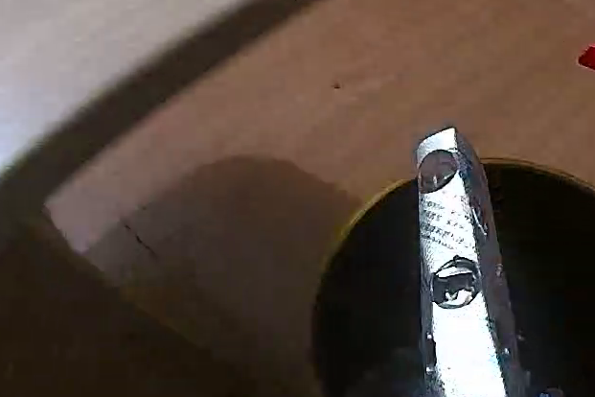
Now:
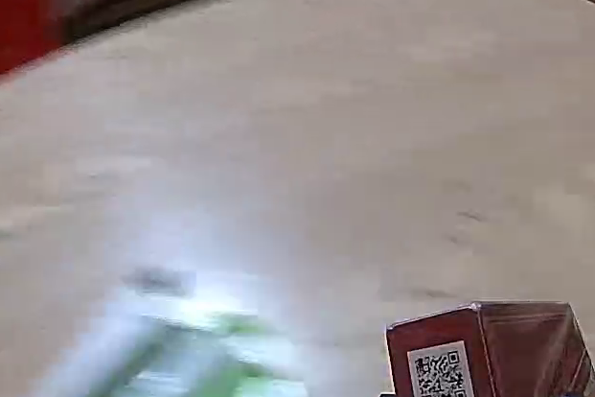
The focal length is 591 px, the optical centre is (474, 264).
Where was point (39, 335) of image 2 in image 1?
out of view
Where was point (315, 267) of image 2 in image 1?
out of view
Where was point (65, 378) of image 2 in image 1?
out of view
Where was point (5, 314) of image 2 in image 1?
out of view
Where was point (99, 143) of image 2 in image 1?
out of view
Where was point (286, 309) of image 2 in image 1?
out of view
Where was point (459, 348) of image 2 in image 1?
moved
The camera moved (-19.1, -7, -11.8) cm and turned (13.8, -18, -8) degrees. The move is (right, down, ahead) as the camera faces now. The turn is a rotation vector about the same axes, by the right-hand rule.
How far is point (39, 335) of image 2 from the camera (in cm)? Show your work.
In image 1: out of view, so can't triangulate
Depth ≈ 22.2 cm
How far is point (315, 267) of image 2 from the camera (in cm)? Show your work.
In image 1: out of view, so can't triangulate
Depth ≈ 26.9 cm
